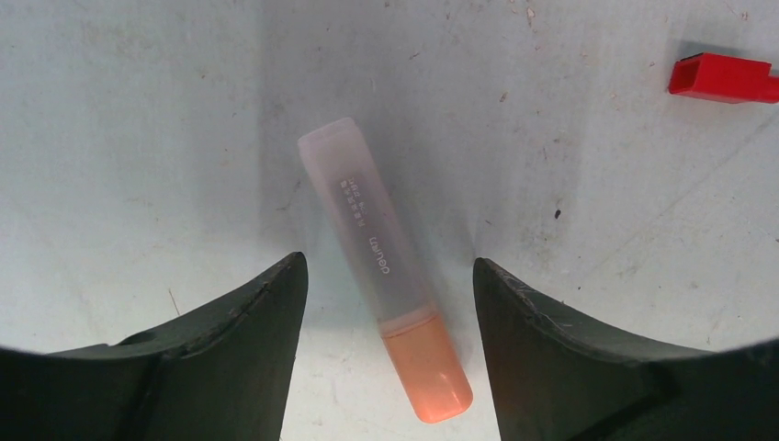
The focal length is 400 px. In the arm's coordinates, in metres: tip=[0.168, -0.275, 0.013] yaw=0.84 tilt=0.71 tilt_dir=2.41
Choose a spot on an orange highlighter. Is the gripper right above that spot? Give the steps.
Orange highlighter: pixel (336, 156)
Spot straight below the gripper: (387, 269)
Gap right in the image ~ -0.018 m
Gap up in the image ~ 0.042 m
Image right, in the arm's axes = (cos(yaw), sin(yaw)) = (cos(0.84), sin(0.84)) = (0.667, 0.745)
Image up, in the arm's axes = (-sin(yaw), cos(yaw)) = (-0.745, 0.667)
Move = gap right * image right + gap up * image up = -0.018 * (0.667, 0.745) + 0.042 * (-0.745, 0.667) = (-0.043, 0.015) m
Goal = tip + move = (0.168, -0.275) + (-0.043, 0.015) = (0.125, -0.260) m
Length of the move = sqrt((-0.043)**2 + 0.015**2) = 0.046 m
Lined up (within 0.02 m)? 0.046 >= 0.02, so no
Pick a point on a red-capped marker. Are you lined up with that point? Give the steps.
Red-capped marker: pixel (712, 77)
Spot straight below the gripper: (387, 269)
Gap right in the image ~ 0.109 m
Gap up in the image ~ 0.068 m
Image right, in the arm's axes = (cos(yaw), sin(yaw)) = (cos(0.84), sin(0.84)) = (0.667, 0.745)
Image up, in the arm's axes = (-sin(yaw), cos(yaw)) = (-0.745, 0.667)
Move = gap right * image right + gap up * image up = 0.109 * (0.667, 0.745) + 0.068 * (-0.745, 0.667) = (0.022, 0.127) m
Goal = tip + move = (0.168, -0.275) + (0.022, 0.127) = (0.190, -0.148) m
Length of the move = sqrt(0.022**2 + 0.127**2) = 0.129 m
Lined up (within 0.02 m)? 0.129 >= 0.02, so no
